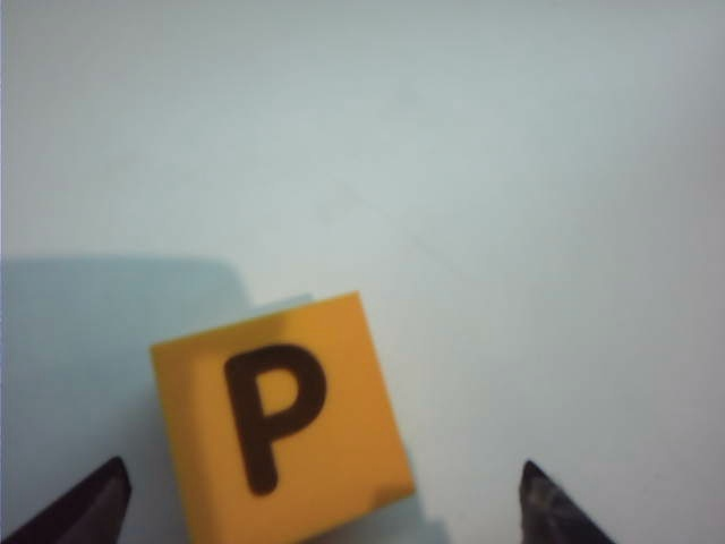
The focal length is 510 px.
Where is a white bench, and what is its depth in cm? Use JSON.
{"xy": [510, 170], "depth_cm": 20.5}
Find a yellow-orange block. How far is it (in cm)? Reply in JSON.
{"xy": [284, 421], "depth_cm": 11.6}
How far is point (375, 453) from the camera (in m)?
0.119
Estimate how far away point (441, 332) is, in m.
0.183
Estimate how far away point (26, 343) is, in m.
0.151
